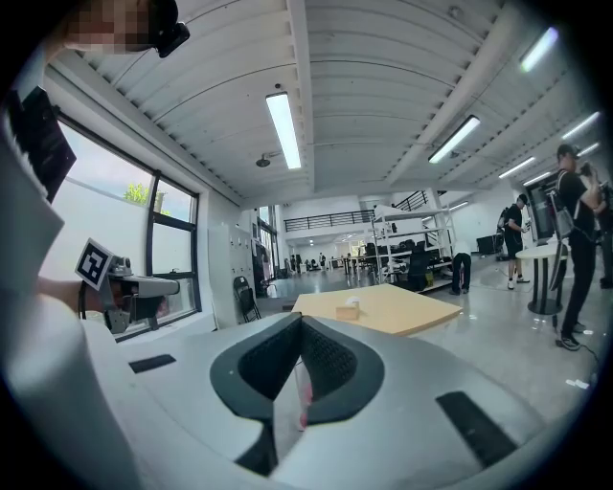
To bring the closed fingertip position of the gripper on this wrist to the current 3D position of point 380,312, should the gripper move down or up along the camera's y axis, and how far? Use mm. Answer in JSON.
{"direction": "down", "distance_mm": 377}

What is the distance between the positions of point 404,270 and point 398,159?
220.8 centimetres

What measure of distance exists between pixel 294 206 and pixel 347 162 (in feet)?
8.975

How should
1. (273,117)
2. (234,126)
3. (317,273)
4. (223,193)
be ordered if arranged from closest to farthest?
(273,117), (234,126), (223,193), (317,273)

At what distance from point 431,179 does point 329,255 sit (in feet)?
12.788

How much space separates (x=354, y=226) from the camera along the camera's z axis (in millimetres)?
4742

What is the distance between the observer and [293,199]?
129.40 inches

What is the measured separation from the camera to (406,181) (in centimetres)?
311.2

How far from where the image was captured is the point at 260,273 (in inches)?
141.30

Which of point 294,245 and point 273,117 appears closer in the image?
point 273,117

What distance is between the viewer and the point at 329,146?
201.5 centimetres

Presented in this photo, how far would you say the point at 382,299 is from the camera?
1.028m

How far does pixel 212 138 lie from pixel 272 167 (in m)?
1.115

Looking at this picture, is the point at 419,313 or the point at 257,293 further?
the point at 257,293

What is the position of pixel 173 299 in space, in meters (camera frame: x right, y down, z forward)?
(-1.977, 0.834, 1.668)

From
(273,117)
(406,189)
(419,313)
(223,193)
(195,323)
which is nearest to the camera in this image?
(419,313)

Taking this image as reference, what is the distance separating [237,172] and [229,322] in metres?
2.575

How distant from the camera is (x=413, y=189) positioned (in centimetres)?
309.2

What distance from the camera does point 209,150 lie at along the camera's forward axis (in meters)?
1.676

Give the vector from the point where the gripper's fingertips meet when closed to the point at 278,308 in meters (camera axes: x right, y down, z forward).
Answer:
(-0.562, 1.350, 2.853)

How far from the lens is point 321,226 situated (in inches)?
189.43

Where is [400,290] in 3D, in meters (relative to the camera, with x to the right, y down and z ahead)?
(0.874, 0.421, 1.139)

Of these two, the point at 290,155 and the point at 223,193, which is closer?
the point at 290,155

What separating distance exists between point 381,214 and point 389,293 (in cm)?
202.3

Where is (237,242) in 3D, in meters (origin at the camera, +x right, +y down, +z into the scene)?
(-1.171, -0.026, 2.381)

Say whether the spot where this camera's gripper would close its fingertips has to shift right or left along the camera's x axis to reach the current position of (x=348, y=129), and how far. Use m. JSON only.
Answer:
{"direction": "right", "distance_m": 0.620}

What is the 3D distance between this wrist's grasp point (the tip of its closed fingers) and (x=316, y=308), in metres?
1.072
